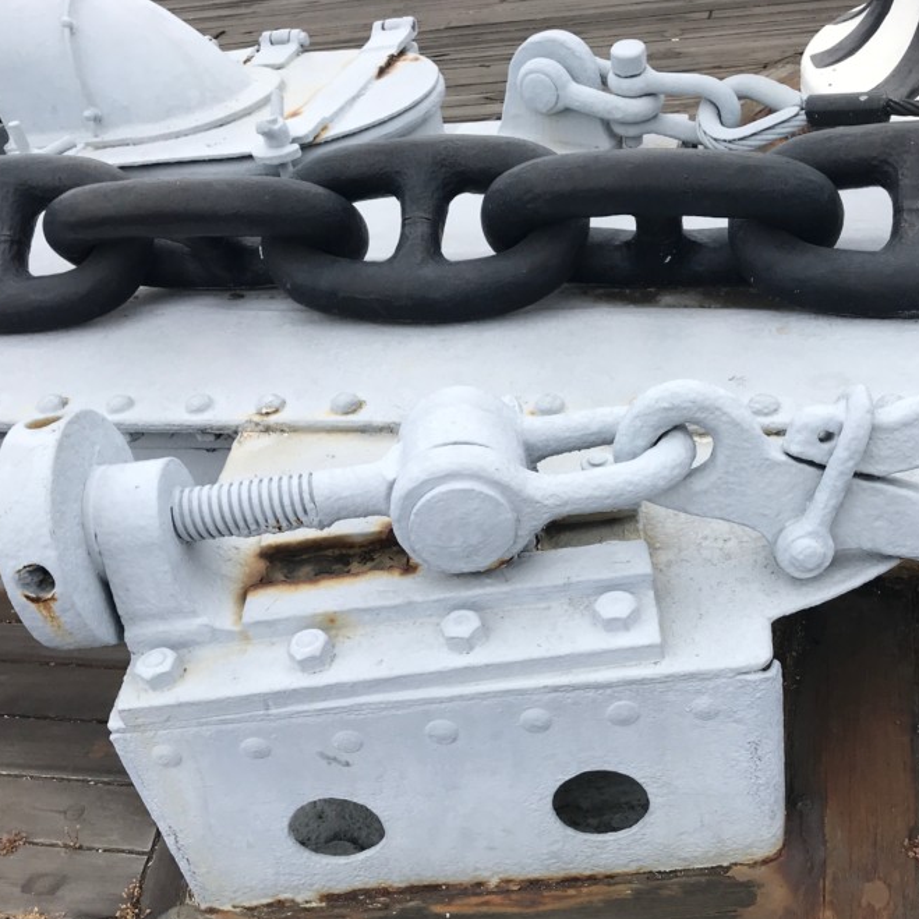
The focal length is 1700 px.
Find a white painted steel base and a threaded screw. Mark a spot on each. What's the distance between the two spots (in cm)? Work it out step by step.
White painted steel base: pixel (462, 781), depth ≈ 113.1 cm
Threaded screw: pixel (190, 523), depth ≈ 109.5 cm
Difference in the image plane ≈ 24.4 cm
Depth difference = 113.1 - 109.5 = 3.6 cm
Total distance = √(difference in the image plane² + depth difference²) = √(24.4² + 3.6²) = 24.7 cm
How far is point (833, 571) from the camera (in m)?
1.132
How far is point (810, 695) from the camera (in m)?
1.319
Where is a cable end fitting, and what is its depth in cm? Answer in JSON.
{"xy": [847, 109], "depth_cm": 159.9}
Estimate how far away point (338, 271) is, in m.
1.378
